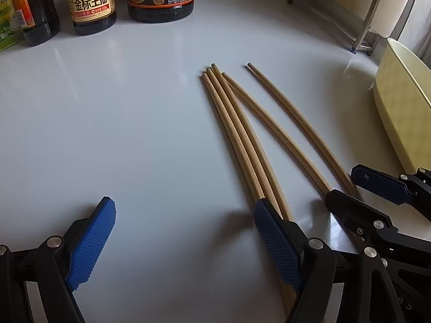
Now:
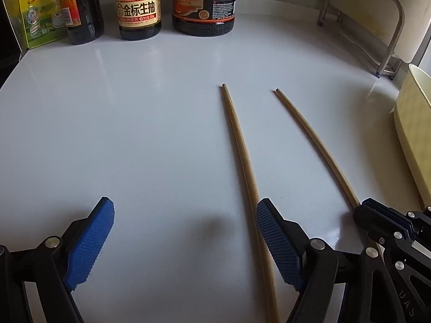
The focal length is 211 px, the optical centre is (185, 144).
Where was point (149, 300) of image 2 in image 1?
[107, 313]
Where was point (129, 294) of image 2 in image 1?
[88, 307]
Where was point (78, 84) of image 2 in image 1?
[31, 88]
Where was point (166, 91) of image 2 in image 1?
[116, 86]
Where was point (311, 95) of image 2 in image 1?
[278, 76]
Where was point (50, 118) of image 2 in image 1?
[5, 128]
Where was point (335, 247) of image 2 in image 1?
hidden
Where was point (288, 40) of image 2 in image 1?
[254, 19]
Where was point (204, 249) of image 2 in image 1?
[157, 258]
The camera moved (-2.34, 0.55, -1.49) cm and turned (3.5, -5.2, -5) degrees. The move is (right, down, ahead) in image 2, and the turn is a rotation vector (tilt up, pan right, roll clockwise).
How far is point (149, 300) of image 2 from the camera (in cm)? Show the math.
Same point in image 1: (107, 313)
Lens distortion: too large to triangulate
Estimated depth: about 9.8 cm
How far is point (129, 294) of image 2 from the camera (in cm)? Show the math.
Same point in image 1: (88, 307)
Lens distortion: too large to triangulate
Estimated depth: about 10.0 cm
